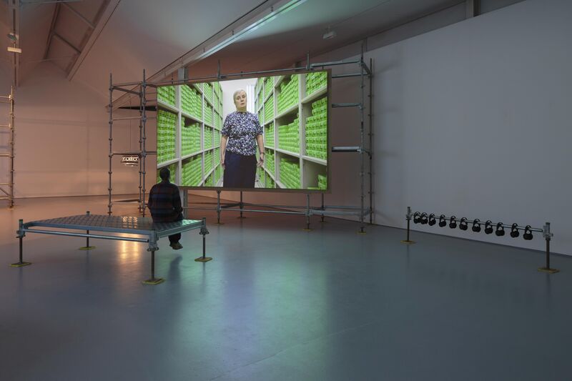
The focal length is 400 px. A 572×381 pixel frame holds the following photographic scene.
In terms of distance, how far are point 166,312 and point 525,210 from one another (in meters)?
4.57

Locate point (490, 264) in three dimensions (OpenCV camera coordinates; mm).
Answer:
(2257, 812, 4398)

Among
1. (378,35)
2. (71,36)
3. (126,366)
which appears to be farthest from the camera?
(71,36)

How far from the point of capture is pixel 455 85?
235 inches

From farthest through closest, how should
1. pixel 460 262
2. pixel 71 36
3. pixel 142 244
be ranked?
pixel 71 36
pixel 142 244
pixel 460 262

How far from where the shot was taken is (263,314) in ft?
9.30

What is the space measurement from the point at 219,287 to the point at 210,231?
128 inches

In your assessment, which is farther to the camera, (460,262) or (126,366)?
(460,262)

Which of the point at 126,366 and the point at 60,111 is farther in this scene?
the point at 60,111

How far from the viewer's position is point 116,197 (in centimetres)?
1417

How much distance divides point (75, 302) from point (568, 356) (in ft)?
10.9

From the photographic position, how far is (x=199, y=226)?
4430 mm

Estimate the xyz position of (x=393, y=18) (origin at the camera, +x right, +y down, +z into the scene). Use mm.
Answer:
(1865, -2974, 6918)

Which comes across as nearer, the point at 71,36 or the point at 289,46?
the point at 289,46

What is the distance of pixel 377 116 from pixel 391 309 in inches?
196

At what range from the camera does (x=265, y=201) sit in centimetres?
1073

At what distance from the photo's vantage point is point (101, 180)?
49.5 feet

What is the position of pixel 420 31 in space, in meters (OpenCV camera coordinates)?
(2.30, -2.73, 6.84)

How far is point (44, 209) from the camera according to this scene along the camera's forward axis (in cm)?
977

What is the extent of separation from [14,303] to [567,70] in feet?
20.0

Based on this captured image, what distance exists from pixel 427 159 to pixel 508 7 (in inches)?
92.0

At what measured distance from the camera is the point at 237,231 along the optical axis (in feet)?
21.7

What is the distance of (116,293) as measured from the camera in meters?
3.34
